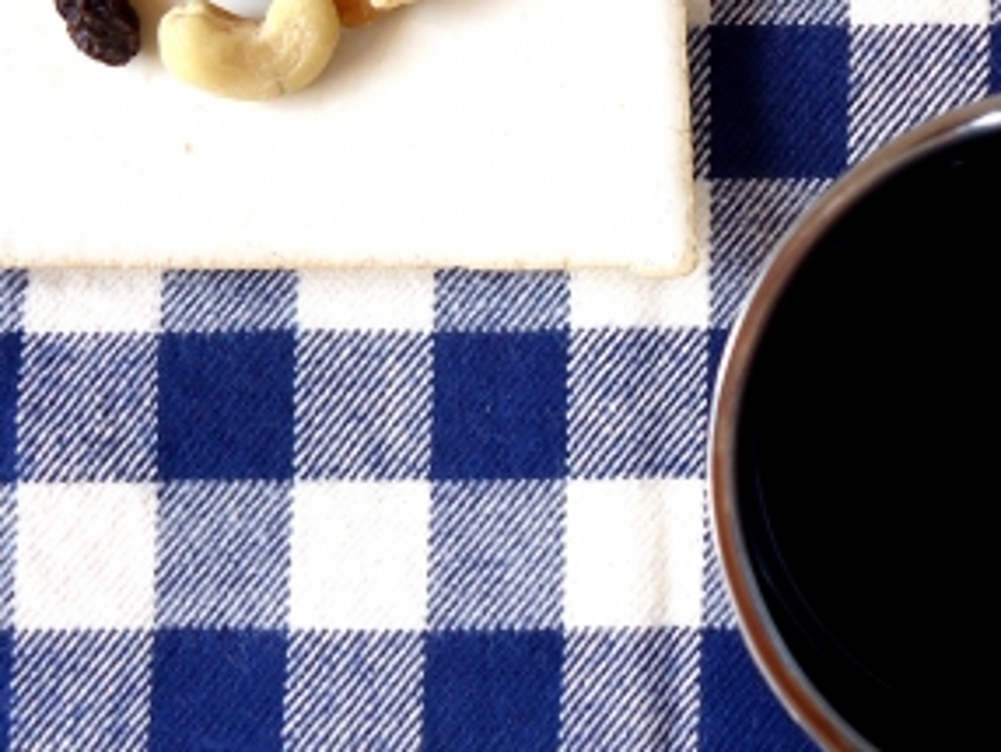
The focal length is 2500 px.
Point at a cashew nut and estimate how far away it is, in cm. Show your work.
Pixel: (253, 43)
Opposite edges: (162, 54), (341, 36)
Span in pixels = √((341 − 162)² + (54 − 36)²) = 180 px
Actual span ≈ 2.3 cm
Depth = focal length × actual span / span in pixels = 2500 × 2.3 / 180 = 31.9 cm
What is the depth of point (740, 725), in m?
0.324
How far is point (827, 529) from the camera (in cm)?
28.5
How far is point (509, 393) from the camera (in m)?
0.326
